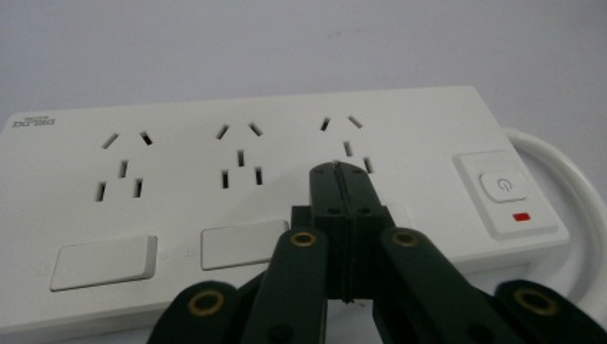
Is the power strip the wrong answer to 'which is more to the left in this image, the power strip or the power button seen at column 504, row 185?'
no
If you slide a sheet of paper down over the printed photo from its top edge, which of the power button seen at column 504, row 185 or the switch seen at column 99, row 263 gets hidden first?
the power button
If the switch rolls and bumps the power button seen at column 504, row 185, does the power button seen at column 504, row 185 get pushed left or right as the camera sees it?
right
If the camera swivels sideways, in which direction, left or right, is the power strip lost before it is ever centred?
right
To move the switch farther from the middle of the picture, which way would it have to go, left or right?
left
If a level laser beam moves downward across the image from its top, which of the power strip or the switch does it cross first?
the power strip
